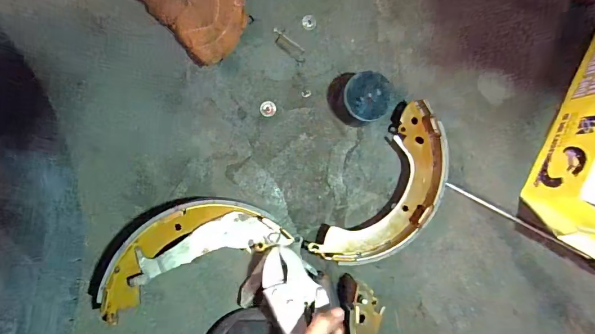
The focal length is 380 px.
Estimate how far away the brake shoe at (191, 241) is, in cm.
44.6
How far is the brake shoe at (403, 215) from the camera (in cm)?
47.5
